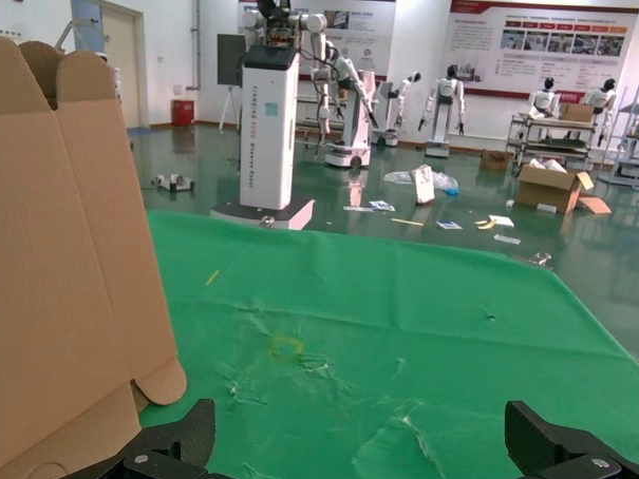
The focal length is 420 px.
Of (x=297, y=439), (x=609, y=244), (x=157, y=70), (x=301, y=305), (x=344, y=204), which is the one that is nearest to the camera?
(x=297, y=439)

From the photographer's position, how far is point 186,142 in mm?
5390

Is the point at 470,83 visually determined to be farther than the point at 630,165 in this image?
Yes

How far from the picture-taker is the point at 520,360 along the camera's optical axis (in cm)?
48.1

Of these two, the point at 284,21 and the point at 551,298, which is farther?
the point at 284,21

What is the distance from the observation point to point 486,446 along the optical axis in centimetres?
35.4

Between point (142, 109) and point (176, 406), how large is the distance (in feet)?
19.609

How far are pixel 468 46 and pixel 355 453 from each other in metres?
6.334

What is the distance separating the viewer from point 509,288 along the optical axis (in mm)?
669

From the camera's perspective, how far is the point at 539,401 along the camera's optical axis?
0.416m

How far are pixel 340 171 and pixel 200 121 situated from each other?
278.7 cm

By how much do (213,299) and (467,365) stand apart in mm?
335

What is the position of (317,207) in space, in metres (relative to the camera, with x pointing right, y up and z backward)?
(-0.017, 0.274, -3.525)

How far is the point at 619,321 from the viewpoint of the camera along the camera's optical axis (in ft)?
6.391

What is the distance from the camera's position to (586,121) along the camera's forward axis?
4.839 m

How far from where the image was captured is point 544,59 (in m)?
5.479

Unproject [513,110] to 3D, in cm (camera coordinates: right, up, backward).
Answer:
(273.9, 182.6, -573.7)

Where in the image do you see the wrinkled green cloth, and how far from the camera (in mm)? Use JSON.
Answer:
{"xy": [390, 332], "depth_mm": 519}
